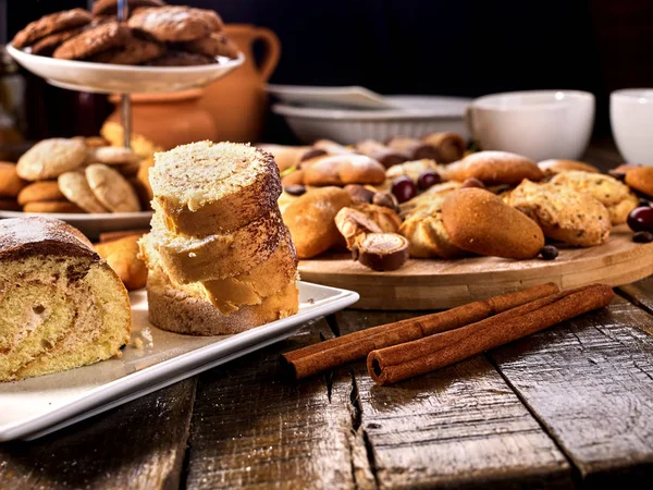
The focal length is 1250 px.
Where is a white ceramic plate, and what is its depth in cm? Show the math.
Location: (122, 73)
Endpoints: (11, 56), (237, 66)
Size in pixels = √((237 − 11)² + (66 − 56)²) = 226 px
True size ≈ 15.7 cm
Depth = focal length × true size / size in pixels = 1250 × 15.7 / 226 = 86.8 cm
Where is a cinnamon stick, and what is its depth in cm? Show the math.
Location: (402, 332)
Endpoints: (286, 365), (556, 286)
Size in pixels = √((556 − 286)² + (365 − 286)²) = 281 px
True size ≈ 15.0 cm
Depth = focal length × true size / size in pixels = 1250 × 15.0 / 281 = 66.7 cm
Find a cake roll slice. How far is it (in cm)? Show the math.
Location: (238, 283)
Endpoints: (148, 268), (297, 278)
Size in pixels = √((297 − 148)² + (278 − 268)²) = 149 px
True size ≈ 7.9 cm
Depth = focal length × true size / size in pixels = 1250 × 7.9 / 149 = 66.3 cm
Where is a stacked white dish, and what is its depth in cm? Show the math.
Location: (365, 114)
Endpoints: (273, 110), (463, 117)
Size in pixels = √((463 − 273)² + (117 − 110)²) = 190 px
True size ≈ 18.0 cm
Depth = focal length × true size / size in pixels = 1250 × 18.0 / 190 = 118.4 cm
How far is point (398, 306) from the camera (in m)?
0.742
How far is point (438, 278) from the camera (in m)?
0.735
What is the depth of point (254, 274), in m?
0.663
